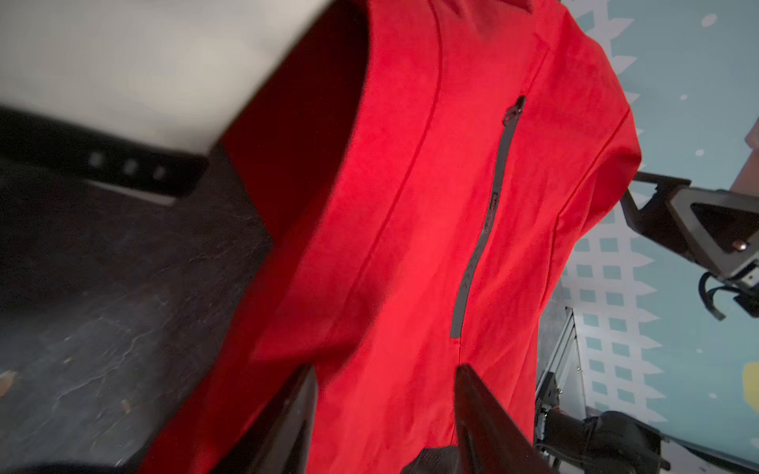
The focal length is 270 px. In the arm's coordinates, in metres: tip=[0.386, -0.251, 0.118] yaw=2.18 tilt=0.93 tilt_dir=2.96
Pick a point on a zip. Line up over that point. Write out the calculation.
Zip: pixel (499, 175)
Where the gripper would land: (273, 331)
Offset right in the image: about 0.143 m
Offset up in the image: about 0.107 m
Image right, in the arm's axes = (cos(yaw), sin(yaw)) = (cos(2.18), sin(2.18)) = (-0.572, 0.820)
Image up, in the arm's axes = (-sin(yaw), cos(yaw)) = (-0.820, -0.572)
Move = offset right * image right + offset up * image up = 0.143 * (-0.572, 0.820) + 0.107 * (-0.820, -0.572) = (-0.170, 0.056) m
New position = tip + move = (0.386, -0.251) + (-0.170, 0.056) = (0.216, -0.195) m
Distance to move = sqrt((-0.170)^2 + 0.056^2) = 0.179 m
Lined up before moving (within 0.02 m)? 0.179 >= 0.02, so no
